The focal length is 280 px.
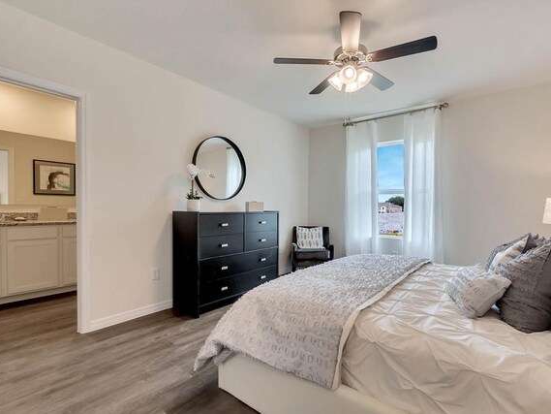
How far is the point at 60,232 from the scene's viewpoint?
3.60 m

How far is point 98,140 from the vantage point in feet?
8.46

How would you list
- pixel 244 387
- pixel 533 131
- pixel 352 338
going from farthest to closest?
1. pixel 533 131
2. pixel 244 387
3. pixel 352 338

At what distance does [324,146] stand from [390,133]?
1122 mm

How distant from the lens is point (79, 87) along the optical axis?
2486 mm

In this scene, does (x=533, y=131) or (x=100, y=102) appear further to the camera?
(x=533, y=131)

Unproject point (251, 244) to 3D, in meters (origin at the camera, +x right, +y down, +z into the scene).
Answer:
(-0.28, 0.45, 3.41)

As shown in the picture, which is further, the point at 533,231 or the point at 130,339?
the point at 533,231

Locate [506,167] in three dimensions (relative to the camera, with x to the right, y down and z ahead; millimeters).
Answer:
(2756, -472, 3240)

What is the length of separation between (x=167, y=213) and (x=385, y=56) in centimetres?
250

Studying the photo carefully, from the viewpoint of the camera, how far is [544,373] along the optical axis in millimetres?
880

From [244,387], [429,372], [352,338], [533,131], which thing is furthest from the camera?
[533,131]

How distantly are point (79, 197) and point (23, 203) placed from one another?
2.10m

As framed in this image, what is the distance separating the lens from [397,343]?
1.12m

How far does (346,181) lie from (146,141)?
2.84 meters

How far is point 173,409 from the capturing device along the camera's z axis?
1588mm

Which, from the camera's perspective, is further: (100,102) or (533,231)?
(533,231)

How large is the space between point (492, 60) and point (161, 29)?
2.97 metres

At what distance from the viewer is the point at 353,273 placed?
6.35 feet

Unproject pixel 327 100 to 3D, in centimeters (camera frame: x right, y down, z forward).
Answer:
(69, -139, 367)

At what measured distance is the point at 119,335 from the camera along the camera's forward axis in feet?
8.09

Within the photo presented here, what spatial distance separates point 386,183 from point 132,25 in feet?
11.8

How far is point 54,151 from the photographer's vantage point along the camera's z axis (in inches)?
160
